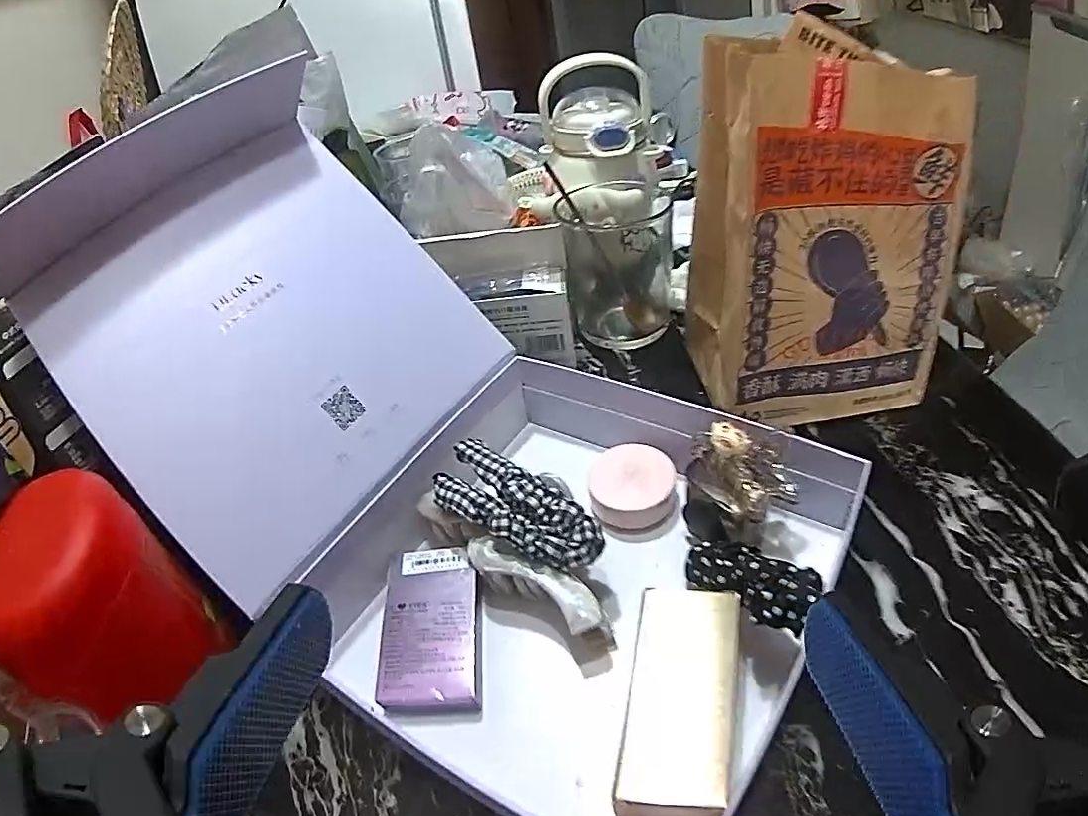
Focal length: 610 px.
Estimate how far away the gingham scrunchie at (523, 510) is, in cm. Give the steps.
Real size ≈ 3.4 cm
Edge pixels: (503, 539), (539, 478)
Size in pixels = √((539 − 503)² + (539 − 478)²) = 71 px
Distance from the camera = focal length × real size ÷ size in pixels = 610 × 3.4 ÷ 71 = 29.2 cm
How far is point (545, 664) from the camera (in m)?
0.285
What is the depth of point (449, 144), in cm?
44.6
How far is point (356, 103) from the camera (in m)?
0.834
